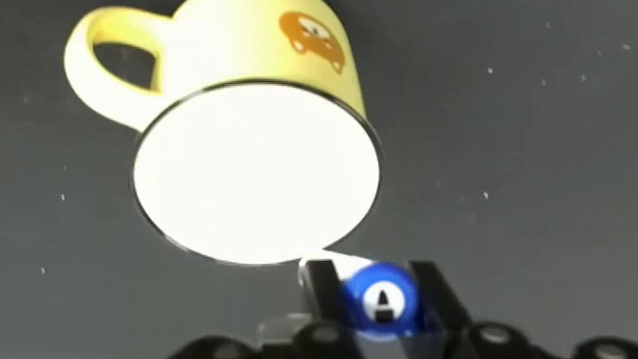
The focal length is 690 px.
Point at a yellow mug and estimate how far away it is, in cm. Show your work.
Pixel: (257, 161)
Endpoints: (137, 150), (359, 88)
Size in pixels = √((359 - 137)² + (150 - 88)²) = 230 px
Physical size ≈ 8.4 cm
Distance from the camera = focal length · physical size / size in pixels = 690 · 8.4 / 230 = 25.2 cm
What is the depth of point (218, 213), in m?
0.27
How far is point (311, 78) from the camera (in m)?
0.24
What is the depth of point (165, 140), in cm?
24.4
